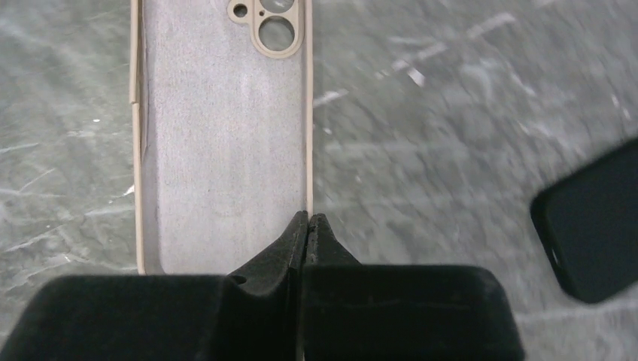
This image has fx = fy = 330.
does the camera sit more than 3.9 cm from point (249,263)
1: Yes 2: No
Answer:
1
Please report the distance between the lens and point (347,111).
1: 69.7 cm 2: 43.0 cm 3: 26.5 cm 4: 16.4 cm
Answer:
4
Guess how far point (113,197) is from the lens.
1: 8.0 cm 2: 15.1 cm
Answer:
2
Distance of point (347,111) relative to point (249,263)?
1: 15.4 cm 2: 10.0 cm
Answer:
2
What's the camera depth reading for point (103,228)?
1: 15.2 cm 2: 31.1 cm
Answer:
1
